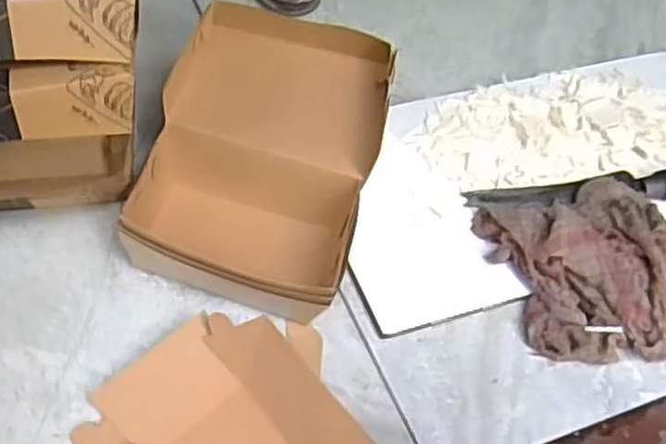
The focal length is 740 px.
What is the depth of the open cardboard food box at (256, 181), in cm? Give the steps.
Opposite edges: (309, 21), (214, 294)
Actual span ≈ 19.8 cm
Span in pixels = √((309 - 214)² + (294 - 21)²) = 289 px
Depth = focal length · actual span / span in pixels = 740 · 19.8 / 289 = 50.7 cm
